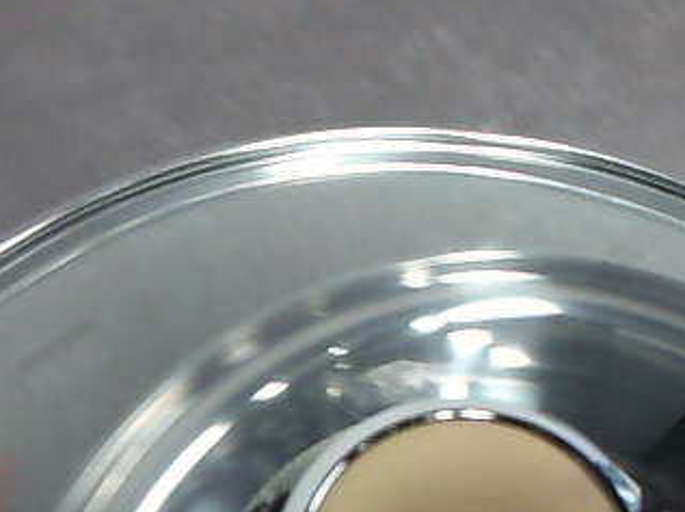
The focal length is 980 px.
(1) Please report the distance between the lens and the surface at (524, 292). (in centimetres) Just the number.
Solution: 17.8
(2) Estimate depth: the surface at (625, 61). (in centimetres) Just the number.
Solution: 55.7
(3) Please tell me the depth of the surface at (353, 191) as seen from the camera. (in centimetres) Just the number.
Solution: 19.8
